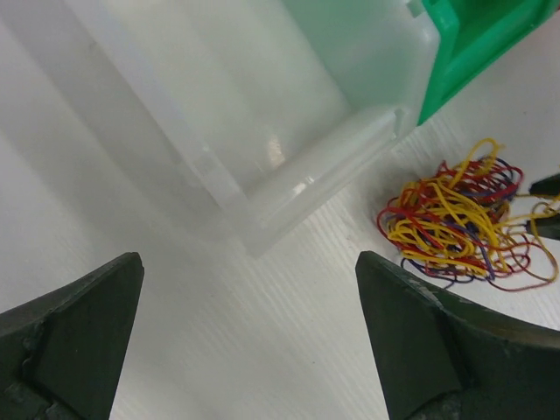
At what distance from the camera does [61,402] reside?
8.2cm

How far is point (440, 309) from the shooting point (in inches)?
3.57

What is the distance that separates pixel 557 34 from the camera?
0.290 m

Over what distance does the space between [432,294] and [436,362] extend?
0.019 meters

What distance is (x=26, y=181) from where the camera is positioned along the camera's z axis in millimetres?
189

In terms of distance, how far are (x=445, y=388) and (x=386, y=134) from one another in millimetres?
148

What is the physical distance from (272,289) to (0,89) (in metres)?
0.185

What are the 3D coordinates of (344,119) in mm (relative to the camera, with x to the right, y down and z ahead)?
(39, -56, 235)

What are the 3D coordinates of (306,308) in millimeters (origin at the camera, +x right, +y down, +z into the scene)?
(16, 62, 241)

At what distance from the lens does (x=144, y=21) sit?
0.201 meters

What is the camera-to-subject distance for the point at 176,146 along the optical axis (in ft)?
0.690

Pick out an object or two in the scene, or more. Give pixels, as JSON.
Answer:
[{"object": "cables", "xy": [461, 223]}]

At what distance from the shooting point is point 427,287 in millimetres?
107

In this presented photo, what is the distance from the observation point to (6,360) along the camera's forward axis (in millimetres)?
63

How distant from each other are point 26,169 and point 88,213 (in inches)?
1.52

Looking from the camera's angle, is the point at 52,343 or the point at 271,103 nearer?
the point at 52,343

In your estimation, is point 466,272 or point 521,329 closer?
point 521,329

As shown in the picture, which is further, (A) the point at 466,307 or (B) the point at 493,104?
(B) the point at 493,104
